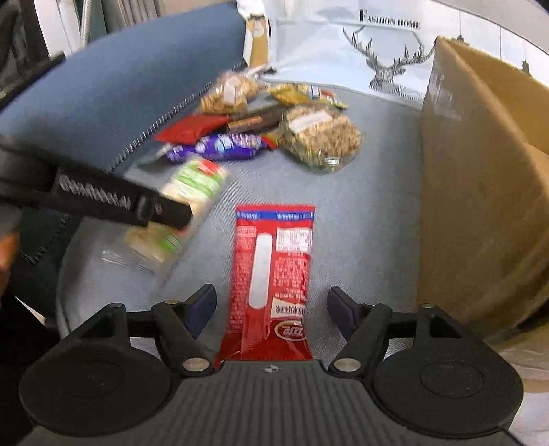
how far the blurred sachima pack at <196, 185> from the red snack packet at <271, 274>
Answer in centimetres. 10.7
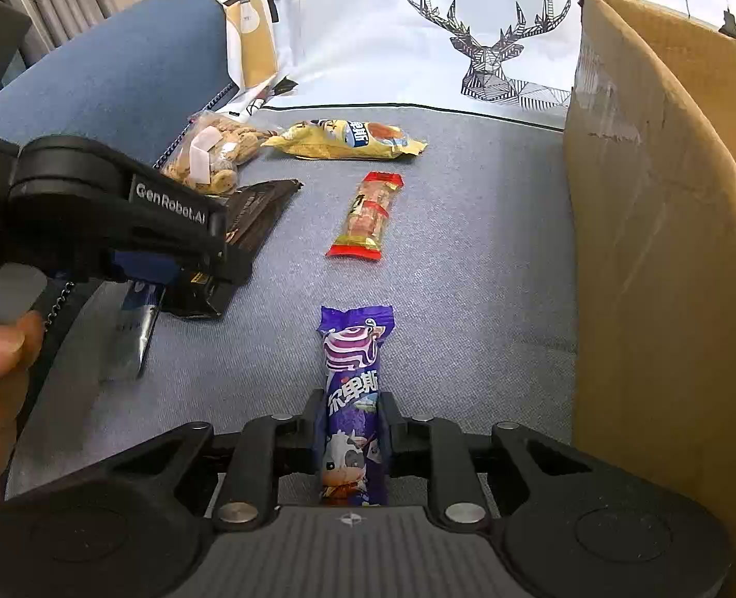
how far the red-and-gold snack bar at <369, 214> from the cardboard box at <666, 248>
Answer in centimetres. 16.5
